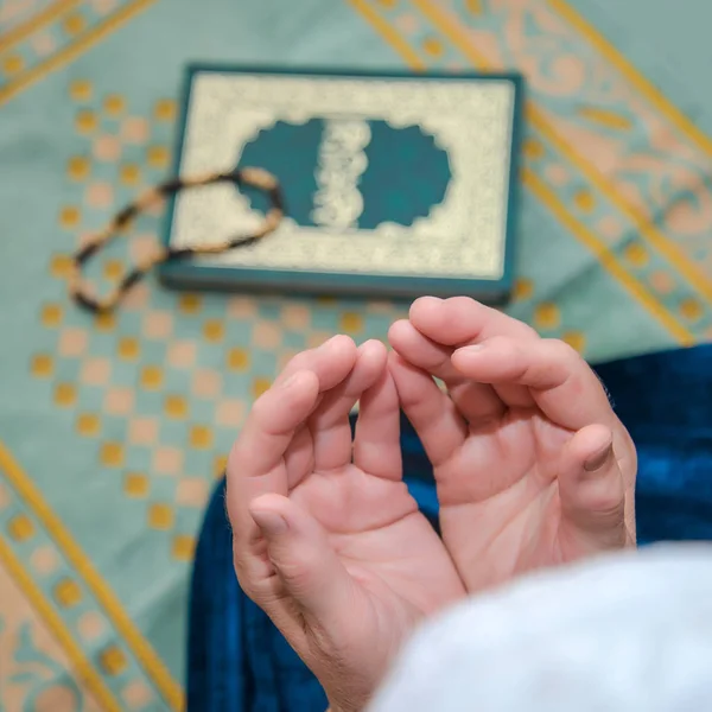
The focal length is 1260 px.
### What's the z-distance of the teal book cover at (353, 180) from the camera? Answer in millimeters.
Roughly 723 millimeters.

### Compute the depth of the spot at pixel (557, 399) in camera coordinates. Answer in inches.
19.0 inches or so.

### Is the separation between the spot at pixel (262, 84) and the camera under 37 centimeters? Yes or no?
No

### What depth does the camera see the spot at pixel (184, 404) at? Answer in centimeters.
Maybe 71.5 centimeters.

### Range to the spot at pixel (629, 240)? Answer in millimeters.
It's roughly 721 millimeters from the lens.

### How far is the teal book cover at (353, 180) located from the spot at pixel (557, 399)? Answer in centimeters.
Around 27.8 centimeters.

